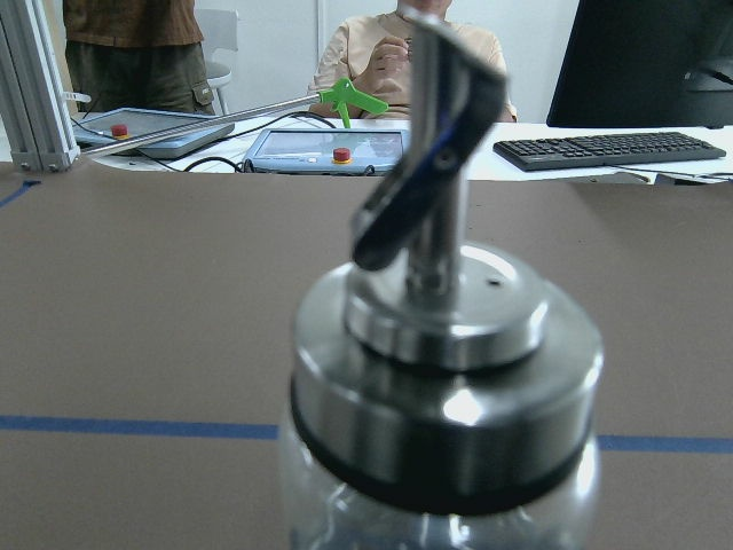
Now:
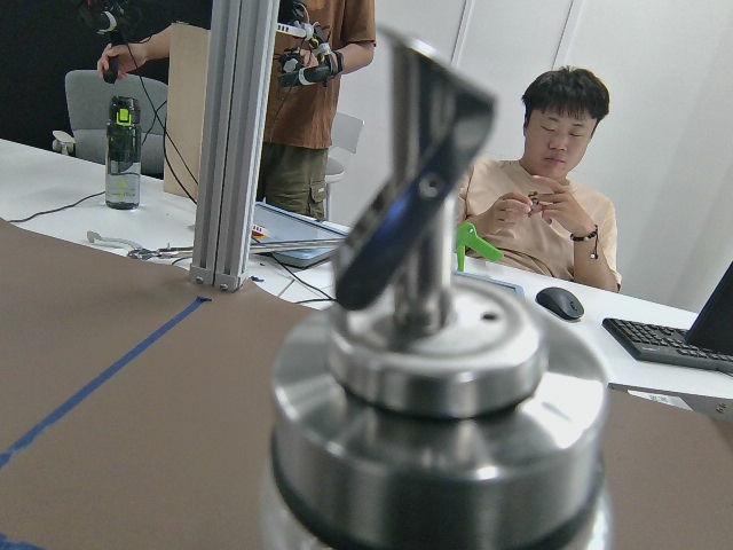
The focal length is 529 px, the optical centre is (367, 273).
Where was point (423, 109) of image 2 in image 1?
moved
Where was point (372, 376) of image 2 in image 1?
moved
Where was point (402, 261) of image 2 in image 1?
moved
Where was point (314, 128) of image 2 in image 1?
[175, 22]
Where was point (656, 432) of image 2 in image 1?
[513, 204]
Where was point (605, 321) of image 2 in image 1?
[495, 145]
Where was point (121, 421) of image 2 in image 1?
out of view
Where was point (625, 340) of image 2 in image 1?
[513, 157]
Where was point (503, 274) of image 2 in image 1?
[393, 126]
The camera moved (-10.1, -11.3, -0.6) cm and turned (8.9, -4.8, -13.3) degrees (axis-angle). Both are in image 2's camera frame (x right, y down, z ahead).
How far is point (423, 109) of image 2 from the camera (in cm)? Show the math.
Match in image 1: it moved, so can't triangulate
Estimated depth ~ 13.3 cm
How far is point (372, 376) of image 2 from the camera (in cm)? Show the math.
Match in image 1: it moved, so can't triangulate
Estimated depth ~ 14.6 cm
